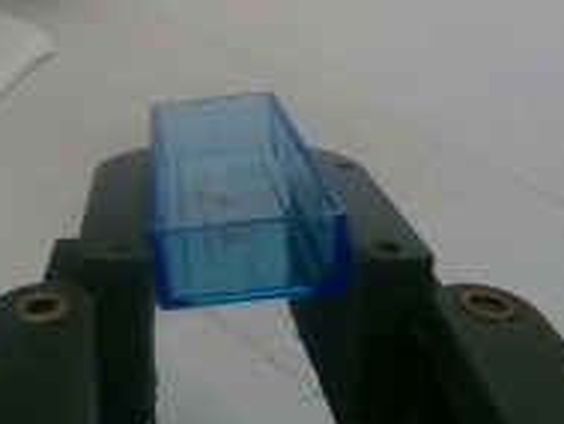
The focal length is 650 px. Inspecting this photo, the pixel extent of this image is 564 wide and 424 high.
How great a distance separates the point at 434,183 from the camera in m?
0.219

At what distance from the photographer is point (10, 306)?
0.068 m

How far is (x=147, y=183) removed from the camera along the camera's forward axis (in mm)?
98

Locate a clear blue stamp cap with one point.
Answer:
[246, 201]

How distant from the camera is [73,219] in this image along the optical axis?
0.215m

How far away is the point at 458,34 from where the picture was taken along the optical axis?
254mm

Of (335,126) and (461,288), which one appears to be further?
(335,126)

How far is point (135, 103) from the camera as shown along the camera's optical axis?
24.2 centimetres

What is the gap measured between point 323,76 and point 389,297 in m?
0.177

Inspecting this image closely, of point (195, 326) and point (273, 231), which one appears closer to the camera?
point (273, 231)

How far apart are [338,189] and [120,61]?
0.187 meters

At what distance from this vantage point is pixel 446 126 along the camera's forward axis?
0.231m

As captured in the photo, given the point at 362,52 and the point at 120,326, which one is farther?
the point at 362,52

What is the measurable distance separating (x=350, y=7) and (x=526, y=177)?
9.7 cm

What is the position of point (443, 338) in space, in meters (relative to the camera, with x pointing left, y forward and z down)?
(-0.016, 0.074, 0.013)

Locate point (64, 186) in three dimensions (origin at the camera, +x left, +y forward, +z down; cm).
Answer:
(7.7, 22.2, -0.9)

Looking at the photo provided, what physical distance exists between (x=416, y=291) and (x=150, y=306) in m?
0.031

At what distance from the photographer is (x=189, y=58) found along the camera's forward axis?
25.4 centimetres
